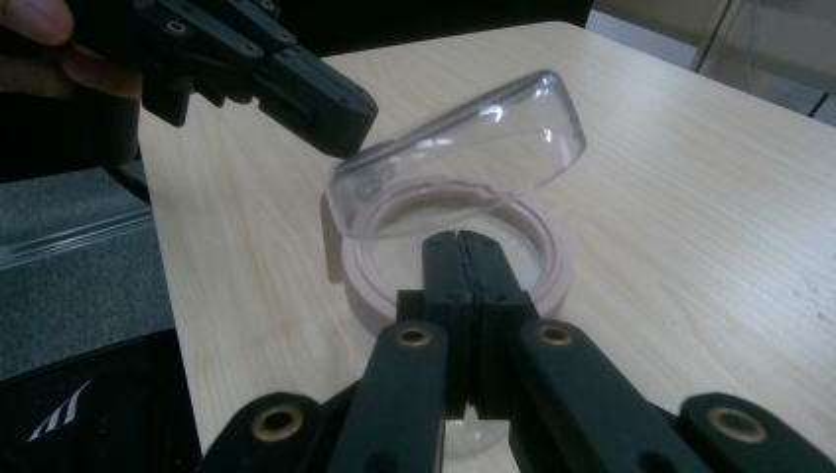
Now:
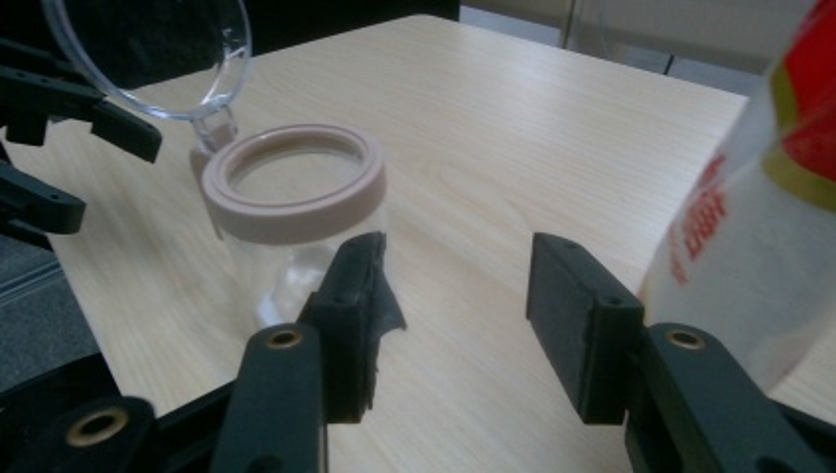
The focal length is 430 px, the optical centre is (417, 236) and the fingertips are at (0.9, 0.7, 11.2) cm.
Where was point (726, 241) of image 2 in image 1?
out of view
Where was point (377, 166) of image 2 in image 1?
[566, 274]
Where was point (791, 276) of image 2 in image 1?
out of view
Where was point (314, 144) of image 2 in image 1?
[474, 207]
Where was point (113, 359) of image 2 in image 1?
[197, 403]
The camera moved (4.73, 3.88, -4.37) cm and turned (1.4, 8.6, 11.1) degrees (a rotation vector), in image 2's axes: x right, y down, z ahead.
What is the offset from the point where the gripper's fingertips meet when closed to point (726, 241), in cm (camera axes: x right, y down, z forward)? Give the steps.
Same point in image 1: out of view, so can't triangulate
Depth ≈ 12.0 cm
Right of the camera = (x − centre x) × depth ÷ focal length = (726 − 417) × 12.0 ÷ 430 = 8.6 cm
Down from the camera = (y − centre y) × depth ÷ focal length = (241 − 236) × 12.0 ÷ 430 = 0.1 cm
Offset = (right, down, depth) − fingertips = (8.6, 0.1, 12.0) − (0.9, 0.7, 11.2) = (7.7, -0.6, 0.8) cm
Would closing now pinch that exact spot? no
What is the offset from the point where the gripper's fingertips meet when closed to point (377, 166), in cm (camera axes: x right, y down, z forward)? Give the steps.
Same point in image 1: (566, 274)
Lens distortion: small
Corrected for the turn = (566, 274) rotated by (-1.4, -8.6, -11.1) degrees = (503, 261)
Parallax in x = 503 − 377 = 126 px
Pixels from centre = 503 − 417 = 86 px
Depth = (focal length × move right − pixels from centre × move ahead) ÷ parallax = (430 × 4.73 − 86 × (-4.37)) ÷ 126 = (2033.9 − (-375.82)) ÷ 126 = 2409.72 ÷ 126 = 19.1 cm
Right of the camera = (x − centre x) × depth ÷ focal length = (377 − 417) × 19.1 ÷ 430 = -1.8 cm
Down from the camera = (y − centre y) × depth ÷ focal length = (166 − 236) × 19.1 ÷ 430 = -3.1 cm
Offset = (right, down, depth) − fingertips = (-1.8, -3.1, 19.1) − (0.9, 0.7, 11.2) = (-2.7, -3.8, 7.9) cm
Would closing now pinch that exact spot? no
